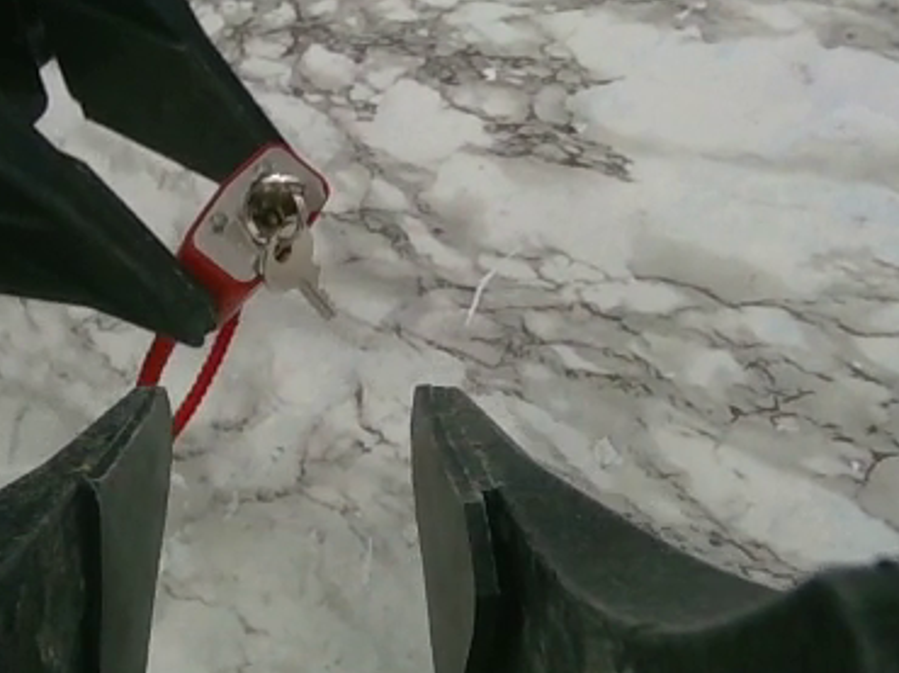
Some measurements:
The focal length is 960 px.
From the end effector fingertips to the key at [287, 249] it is 50 mm.
